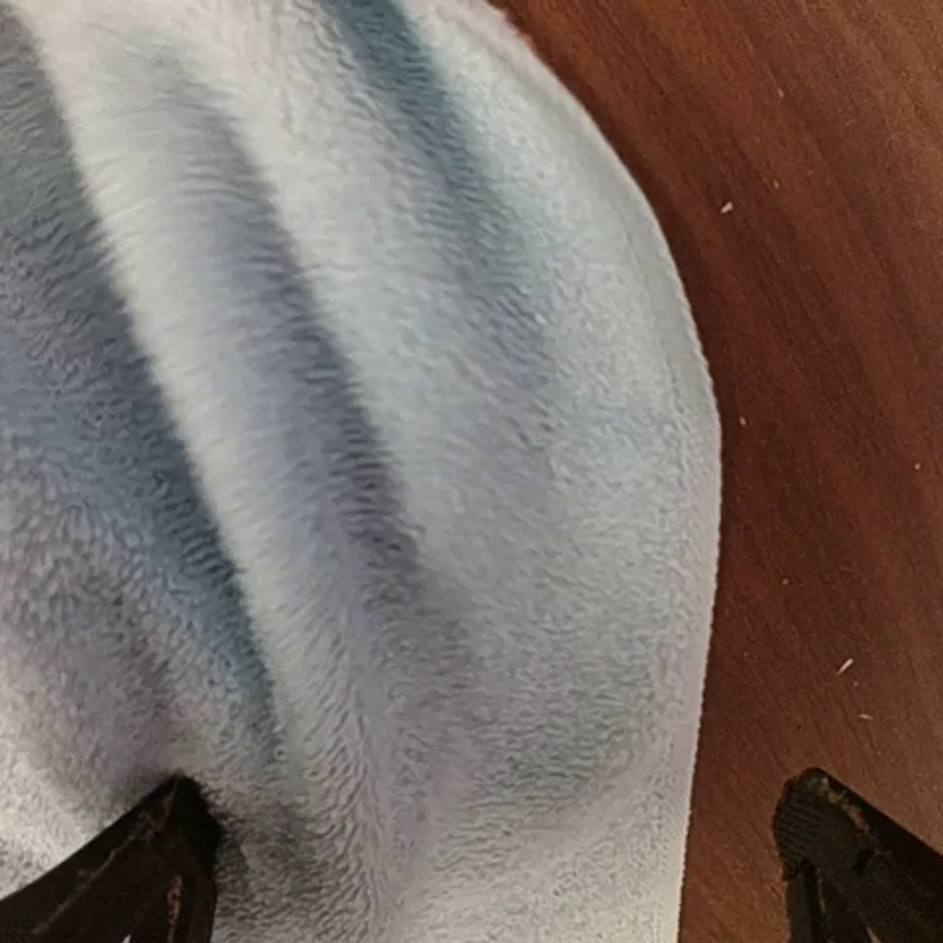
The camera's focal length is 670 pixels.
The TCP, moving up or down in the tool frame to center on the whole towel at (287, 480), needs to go 4.9 cm up.
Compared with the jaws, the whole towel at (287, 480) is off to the left.
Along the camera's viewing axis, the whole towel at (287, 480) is 9.1 cm out.
